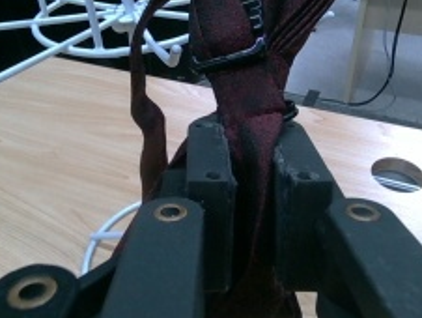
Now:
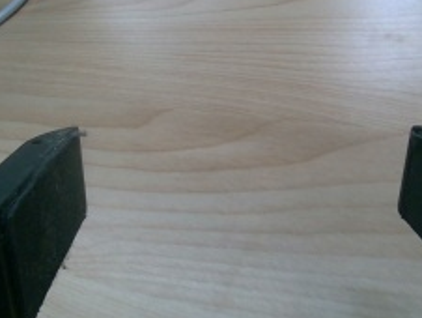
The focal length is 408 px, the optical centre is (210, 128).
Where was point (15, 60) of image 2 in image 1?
out of view
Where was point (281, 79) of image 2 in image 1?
out of view
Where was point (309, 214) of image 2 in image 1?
out of view
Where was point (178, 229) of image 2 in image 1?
out of view
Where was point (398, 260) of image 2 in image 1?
out of view
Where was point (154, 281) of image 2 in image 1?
out of view
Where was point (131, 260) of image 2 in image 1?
out of view
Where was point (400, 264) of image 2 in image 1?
out of view
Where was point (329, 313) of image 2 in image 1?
out of view
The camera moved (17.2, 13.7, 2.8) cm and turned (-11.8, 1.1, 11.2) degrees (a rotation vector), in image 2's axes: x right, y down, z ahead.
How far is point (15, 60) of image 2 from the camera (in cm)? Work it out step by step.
Match in image 1: out of view, so can't triangulate
Depth ≈ 25.0 cm
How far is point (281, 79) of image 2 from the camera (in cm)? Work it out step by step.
Match in image 1: out of view, so can't triangulate
Depth ≈ 19.9 cm
